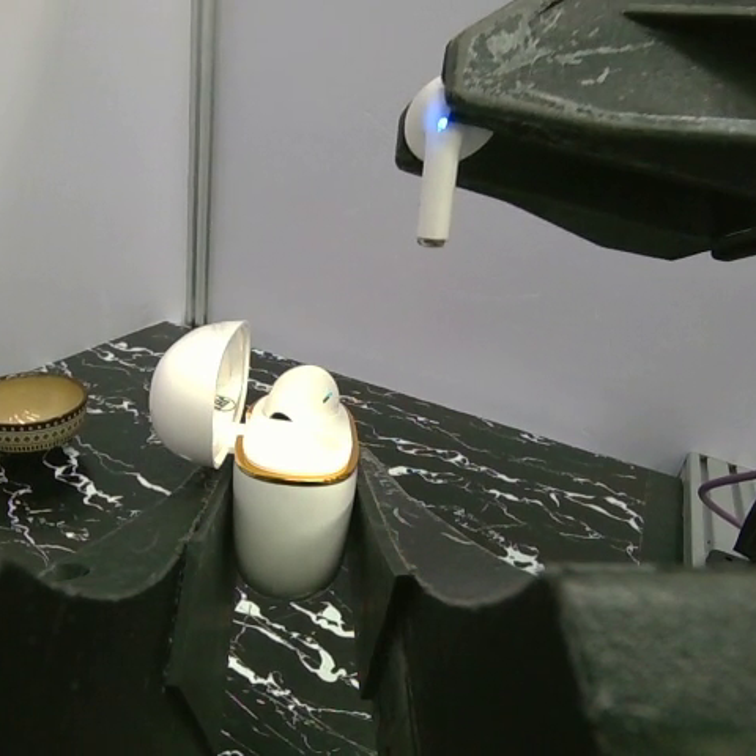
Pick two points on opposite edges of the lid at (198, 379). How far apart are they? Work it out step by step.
Real span ≈ 2.8 cm
Endpoints: (190, 460), (205, 325)
Apparent span = sqrt((205 - 190)^2 + (460 - 325)^2) = 136 px
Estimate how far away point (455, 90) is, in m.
0.10
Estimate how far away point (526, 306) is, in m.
0.77
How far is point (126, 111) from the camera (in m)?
0.79
